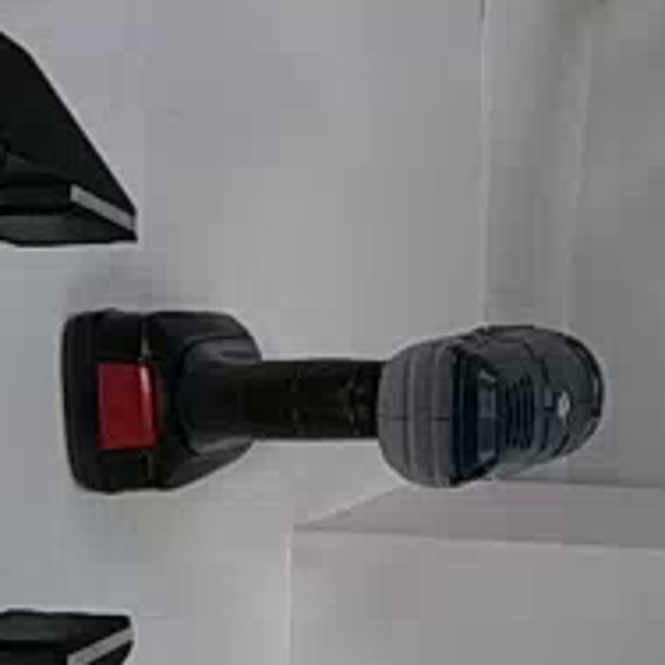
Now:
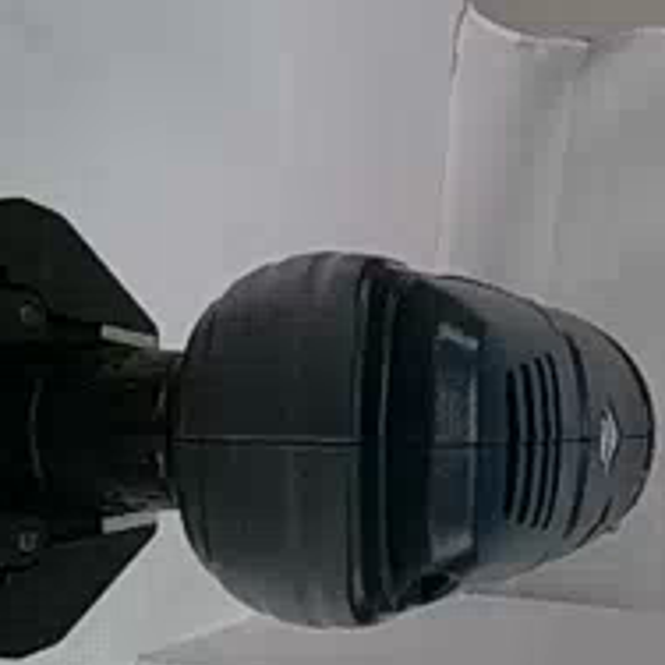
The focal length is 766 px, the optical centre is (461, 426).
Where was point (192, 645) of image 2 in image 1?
[337, 521]
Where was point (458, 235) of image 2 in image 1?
[495, 167]
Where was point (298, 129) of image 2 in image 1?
[368, 122]
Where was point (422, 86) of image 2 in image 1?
[456, 39]
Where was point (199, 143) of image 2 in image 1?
[310, 162]
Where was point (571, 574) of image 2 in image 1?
[613, 462]
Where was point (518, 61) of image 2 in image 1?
out of view
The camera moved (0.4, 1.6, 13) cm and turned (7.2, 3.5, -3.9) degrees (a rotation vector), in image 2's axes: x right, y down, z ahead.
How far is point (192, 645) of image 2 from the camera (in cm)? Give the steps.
Match in image 1: (337, 521)
Lens distortion: small
With the camera's turn undone = (337, 521) rotated by (-7.2, -3.5, 3.9) degrees = (275, 612)
Disparity in x = 275 - 192 = 83 px
Pixels from centre = 275 - 461 = -186 px
Depth = (focal length * move right - pixels from centre * move ahead) / disparity = (766 * 0.4 - (-186) * 13) / 83 = (306.4 - (-2418)) / 83 = 2724.4 / 83 = 32.8 cm
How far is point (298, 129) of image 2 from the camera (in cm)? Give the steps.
Match in image 1: (368, 122)
Lens distortion: small
With the camera's turn undone = (368, 122) rotated by (-7.2, -3.5, 3.9) degrees = (342, 220)
Disparity in y = 220 - 129 = 91 px
Pixels from centre = 220 - 426 = -206 px
Depth = (focal length * move down - pixels from centre * move ahead) / disparity = (766 * 1.6 - (-206) * 13) / 91 = (1225.6 - (-2678)) / 91 = 3903.6 / 91 = 42.9 cm
